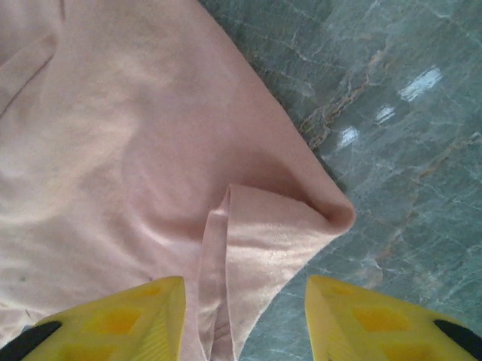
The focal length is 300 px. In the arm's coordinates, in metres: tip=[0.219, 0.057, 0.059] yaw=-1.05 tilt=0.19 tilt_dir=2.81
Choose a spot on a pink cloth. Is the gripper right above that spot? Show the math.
Pink cloth: pixel (139, 123)
Spot straight below the gripper: (255, 229)
Error right in the image ≈ -0.048 m
Error up in the image ≈ 0.035 m
Image right, in the arm's axes = (cos(yaw), sin(yaw)) = (cos(-1.05), sin(-1.05)) = (0.498, -0.867)
Image up, in the arm's axes = (-sin(yaw), cos(yaw)) = (0.867, 0.498)
Move = error right × image right + error up × image up = -0.048 × (0.498, -0.867) + 0.035 × (0.867, 0.498) = (0.006, 0.059) m
New position = tip + move = (0.219, 0.057) + (0.006, 0.059) = (0.225, 0.116) m
Distance to move = √(0.006² + 0.059²) = 0.059 m
Lined up (within 0.02 m)? 0.059 ≥ 0.02, so no
